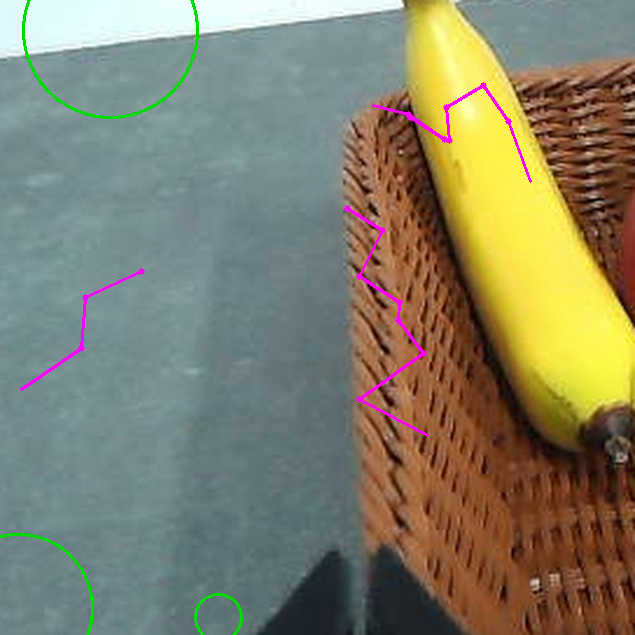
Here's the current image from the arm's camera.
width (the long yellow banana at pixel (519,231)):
4 centimetres
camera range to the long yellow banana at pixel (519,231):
32 centimetres
